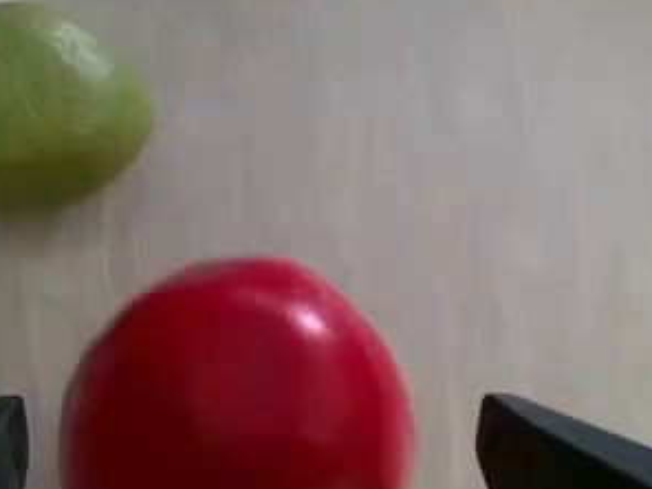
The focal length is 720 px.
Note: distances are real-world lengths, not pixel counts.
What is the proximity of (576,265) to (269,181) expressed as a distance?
0.279 feet

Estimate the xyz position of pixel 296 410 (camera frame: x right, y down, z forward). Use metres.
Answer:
(-0.005, 0.028, 0.119)

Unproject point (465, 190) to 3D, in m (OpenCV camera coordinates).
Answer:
(0.036, -0.014, 0.202)

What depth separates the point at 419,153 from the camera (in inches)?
7.91

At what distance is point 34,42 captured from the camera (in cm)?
14.0

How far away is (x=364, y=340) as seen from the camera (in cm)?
13.6

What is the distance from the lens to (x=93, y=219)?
17.2 centimetres

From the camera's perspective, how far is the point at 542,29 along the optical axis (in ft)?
0.72

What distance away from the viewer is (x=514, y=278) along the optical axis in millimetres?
199

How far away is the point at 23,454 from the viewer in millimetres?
96

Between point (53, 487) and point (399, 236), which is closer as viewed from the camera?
point (53, 487)

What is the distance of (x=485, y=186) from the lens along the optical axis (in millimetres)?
204

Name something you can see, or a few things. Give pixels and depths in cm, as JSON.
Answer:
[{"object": "red tomato", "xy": [236, 435], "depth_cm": 11.6}]

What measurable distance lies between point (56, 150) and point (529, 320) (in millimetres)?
127

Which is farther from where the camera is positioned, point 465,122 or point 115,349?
point 465,122

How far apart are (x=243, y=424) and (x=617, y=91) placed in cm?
15.9

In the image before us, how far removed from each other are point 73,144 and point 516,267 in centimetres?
11.9

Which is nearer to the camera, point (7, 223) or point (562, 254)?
point (7, 223)
